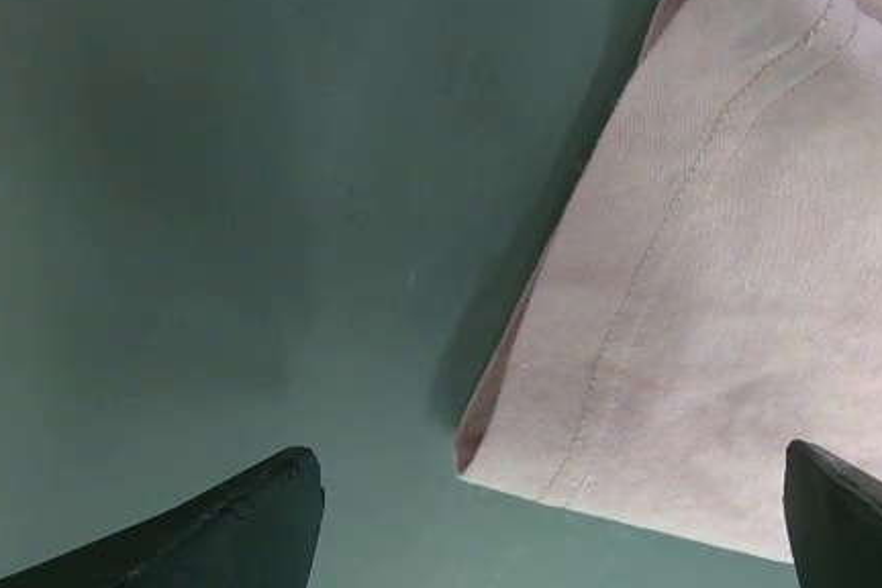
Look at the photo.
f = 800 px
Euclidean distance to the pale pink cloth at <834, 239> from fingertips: 81 millimeters
